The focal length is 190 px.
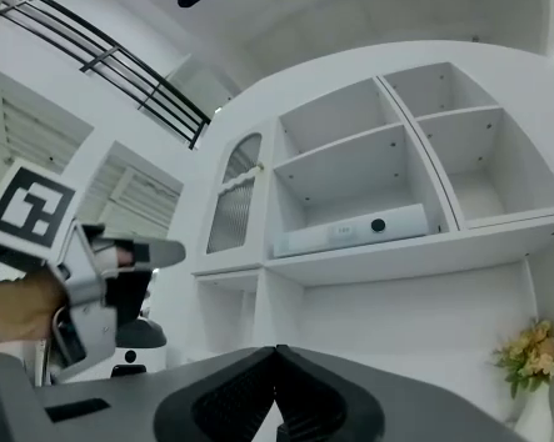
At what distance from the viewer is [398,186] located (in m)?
0.57

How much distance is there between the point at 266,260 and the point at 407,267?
0.33m

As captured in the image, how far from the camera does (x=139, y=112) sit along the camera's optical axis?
1506 millimetres

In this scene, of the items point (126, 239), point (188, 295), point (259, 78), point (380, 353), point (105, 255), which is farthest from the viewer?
point (259, 78)

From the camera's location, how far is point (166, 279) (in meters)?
1.18

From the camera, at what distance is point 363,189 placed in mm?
622

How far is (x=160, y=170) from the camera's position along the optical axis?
1634 mm

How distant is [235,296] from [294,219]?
36.2 cm

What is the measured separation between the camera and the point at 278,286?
1.506 feet

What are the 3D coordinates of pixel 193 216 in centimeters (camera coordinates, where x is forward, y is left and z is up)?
(131.6, 60.5, 4.3)

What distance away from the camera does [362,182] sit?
1.972 feet

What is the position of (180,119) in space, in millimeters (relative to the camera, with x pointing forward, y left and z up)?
(2160, 1191, 1316)

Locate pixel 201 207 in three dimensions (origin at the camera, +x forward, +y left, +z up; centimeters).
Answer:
(128.8, 52.4, 10.1)

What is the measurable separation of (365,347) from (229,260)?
44.0 centimetres

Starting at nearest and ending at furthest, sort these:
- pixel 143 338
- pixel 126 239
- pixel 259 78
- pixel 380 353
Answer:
pixel 126 239 < pixel 380 353 < pixel 143 338 < pixel 259 78

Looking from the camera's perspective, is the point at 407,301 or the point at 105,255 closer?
the point at 105,255

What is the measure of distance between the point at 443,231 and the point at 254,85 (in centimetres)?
257.6

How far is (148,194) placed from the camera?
7.353ft

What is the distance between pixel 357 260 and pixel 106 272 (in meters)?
0.38

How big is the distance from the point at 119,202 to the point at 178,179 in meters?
1.42

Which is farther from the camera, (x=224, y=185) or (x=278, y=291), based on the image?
(x=224, y=185)

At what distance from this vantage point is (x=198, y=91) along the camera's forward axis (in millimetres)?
3657

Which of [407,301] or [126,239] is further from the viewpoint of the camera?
[407,301]
